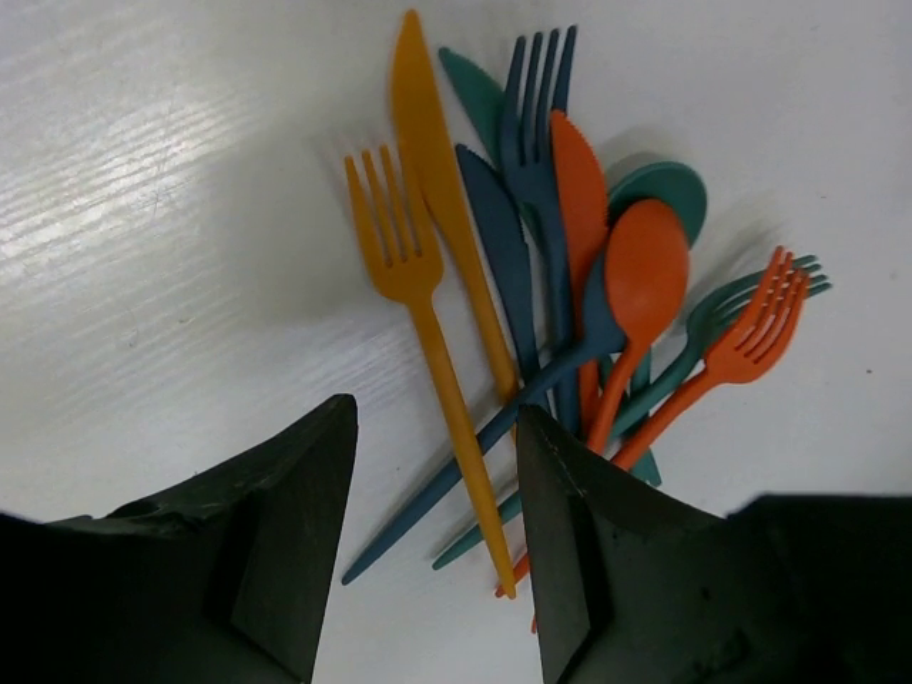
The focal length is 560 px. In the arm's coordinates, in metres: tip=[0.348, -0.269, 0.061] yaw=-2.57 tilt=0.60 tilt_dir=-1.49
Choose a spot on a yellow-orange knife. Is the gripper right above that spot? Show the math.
Yellow-orange knife: pixel (428, 157)
Spot straight below the gripper: (401, 355)
Gap right in the picture ≈ 0.008 m
Gap up in the picture ≈ 0.063 m
Picture right, in the arm's axes = (cos(yaw), sin(yaw)) = (cos(-2.57), sin(-2.57)) = (-0.841, -0.541)
Picture up, in the arm's axes = (-sin(yaw), cos(yaw)) = (0.541, -0.841)
Move = gap right × picture right + gap up × picture up = 0.008 × (-0.841, -0.541) + 0.063 × (0.541, -0.841) = (0.027, -0.057) m
Target = tip + move = (0.348, -0.269) + (0.027, -0.057) = (0.375, -0.326) m
Length of the move = √(0.027² + (-0.057)²) = 0.063 m
Lined up (within 0.02 m)? 0.063 ≥ 0.02, so no
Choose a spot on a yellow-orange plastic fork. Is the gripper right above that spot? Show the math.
Yellow-orange plastic fork: pixel (403, 271)
Spot straight below the gripper: (401, 355)
Gap right in the picture ≈ 0.001 m
Gap up in the picture ≈ 0.029 m
Picture right, in the arm's axes = (cos(yaw), sin(yaw)) = (cos(-2.57), sin(-2.57)) = (-0.841, -0.541)
Picture up, in the arm's axes = (-sin(yaw), cos(yaw)) = (0.541, -0.841)
Move = gap right × picture right + gap up × picture up = 0.001 × (-0.841, -0.541) + 0.029 × (0.541, -0.841) = (0.015, -0.025) m
Target = tip + move = (0.348, -0.269) + (0.015, -0.025) = (0.363, -0.294) m
Length of the move = √(0.015² + (-0.025)²) = 0.029 m
Lined up (within 0.02 m)? 0.029 ≥ 0.02, so no
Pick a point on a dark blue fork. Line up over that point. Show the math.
Dark blue fork: pixel (539, 121)
Spot straight below the gripper: (401, 355)
Gap right in the picture ≈ 0.041 m
Gap up in the picture ≈ 0.073 m
Picture right, in the arm's axes = (cos(yaw), sin(yaw)) = (cos(-2.57), sin(-2.57)) = (-0.841, -0.541)
Picture up, in the arm's axes = (-sin(yaw), cos(yaw)) = (0.541, -0.841)
Move = gap right × picture right + gap up × picture up = 0.041 × (-0.841, -0.541) + 0.073 × (0.541, -0.841) = (0.005, -0.084) m
Target = tip + move = (0.348, -0.269) + (0.005, -0.084) = (0.353, -0.353) m
Length of the move = √(0.005² + (-0.084)²) = 0.084 m
Lined up before moving (within 0.02 m)? 0.084 ≥ 0.02, so no
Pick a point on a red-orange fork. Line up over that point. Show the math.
Red-orange fork: pixel (737, 356)
Spot straight below the gripper: (401, 355)
Gap right in the picture ≈ 0.107 m
Gap up in the picture ≈ 0.000 m
Picture right, in the arm's axes = (cos(yaw), sin(yaw)) = (cos(-2.57), sin(-2.57)) = (-0.841, -0.541)
Picture up, in the arm's axes = (-sin(yaw), cos(yaw)) = (0.541, -0.841)
Move = gap right × picture right + gap up × picture up = 0.107 × (-0.841, -0.541) + 0.000 × (0.541, -0.841) = (-0.090, -0.058) m
Target = tip + move = (0.348, -0.269) + (-0.090, -0.058) = (0.258, -0.327) m
Length of the move = √((-0.090)² + (-0.058)²) = 0.107 m
Lined up before moving (within 0.02 m)? 0.107 ≥ 0.02, so no
